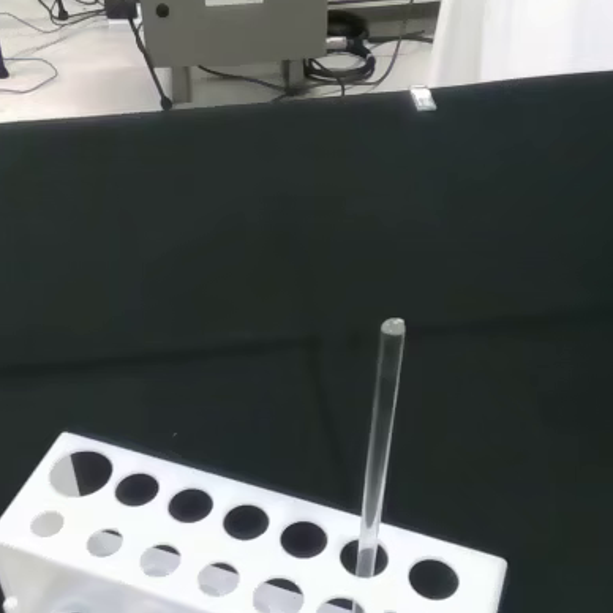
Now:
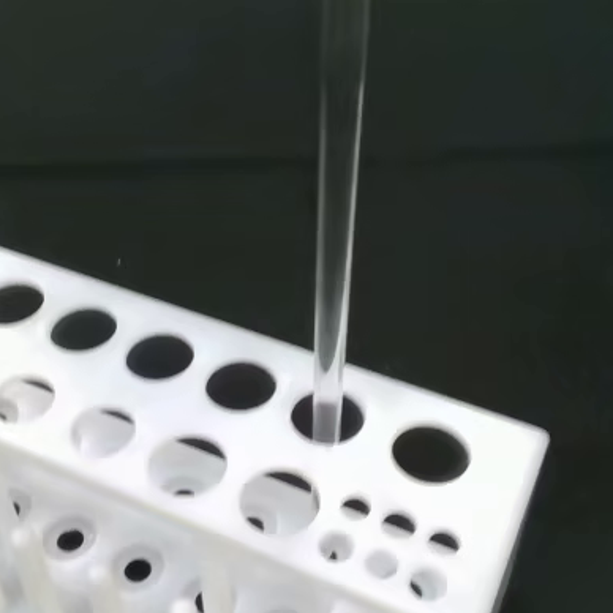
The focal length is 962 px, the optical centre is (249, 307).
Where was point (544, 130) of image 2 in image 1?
[483, 305]
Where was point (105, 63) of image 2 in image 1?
[139, 265]
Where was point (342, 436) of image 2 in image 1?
[375, 571]
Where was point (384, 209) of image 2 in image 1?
[370, 377]
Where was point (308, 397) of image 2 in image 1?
[351, 545]
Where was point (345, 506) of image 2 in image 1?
out of view
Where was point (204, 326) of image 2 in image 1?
[274, 497]
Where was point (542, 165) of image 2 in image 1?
[484, 334]
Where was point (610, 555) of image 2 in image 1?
out of view
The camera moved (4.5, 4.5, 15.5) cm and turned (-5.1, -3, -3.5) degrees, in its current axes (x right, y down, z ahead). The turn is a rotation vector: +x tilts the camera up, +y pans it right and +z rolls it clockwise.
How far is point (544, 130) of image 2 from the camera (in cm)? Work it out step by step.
Same point in image 1: (483, 305)
Lens distortion: small
With the camera's turn undone = (483, 305) rotated by (5.1, 3, 3.5) degrees = (540, 235)
Shift in y = 235 - 130 = 105 px
Pixels from centre = 235 - 307 = -72 px
Depth = (focal length * move down - pixels from centre * move ahead) / shift = (962 * 4.5 - (-72) * 15.5) / 105 = (4329 - (-1116)) / 105 = 5445 / 105 = 51.9 cm
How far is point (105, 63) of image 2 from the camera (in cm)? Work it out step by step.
Same point in image 1: (139, 265)
Lens distortion: small
With the camera's turn undone = (139, 265) rotated by (5.1, 3, 3.5) degrees = (194, 174)
Shift in y = 174 - 63 = 111 px
Pixels from centre = 174 - 307 = -133 px
Depth = (focal length * move down - pixels from centre * move ahead) / shift = (962 * 4.5 - (-133) * 15.5) / 111 = (4329 - (-2061.5)) / 111 = 6390.5 / 111 = 57.6 cm
